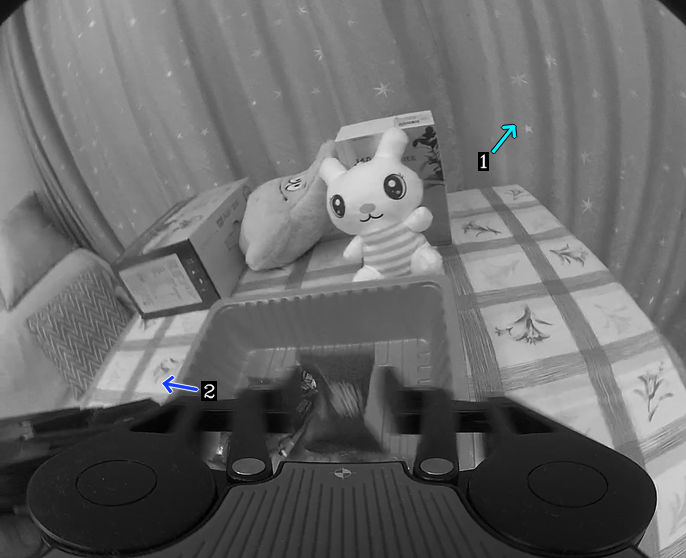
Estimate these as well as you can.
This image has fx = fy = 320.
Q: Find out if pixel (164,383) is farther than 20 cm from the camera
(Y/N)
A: Y
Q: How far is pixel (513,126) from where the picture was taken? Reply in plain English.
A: The camera is separated from pixel (513,126) by 49.4 cm.
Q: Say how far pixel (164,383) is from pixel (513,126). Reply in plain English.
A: A straight line from pixel (164,383) to pixel (513,126) would be 74.2 cm long.
